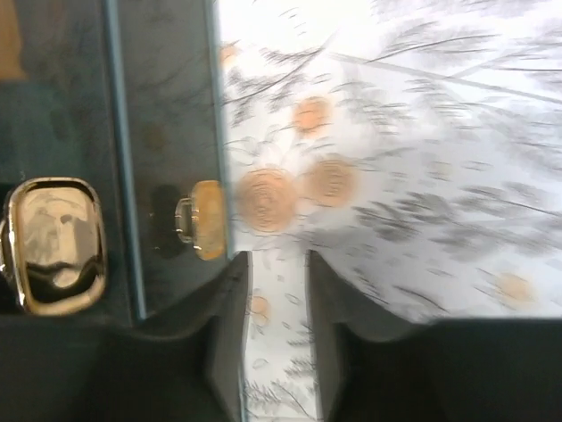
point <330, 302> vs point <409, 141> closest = Point <330, 302>.
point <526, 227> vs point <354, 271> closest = Point <526, 227>.
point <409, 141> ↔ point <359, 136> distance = 2.5cm.
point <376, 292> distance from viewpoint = 19.2cm.
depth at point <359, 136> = 18.8cm.
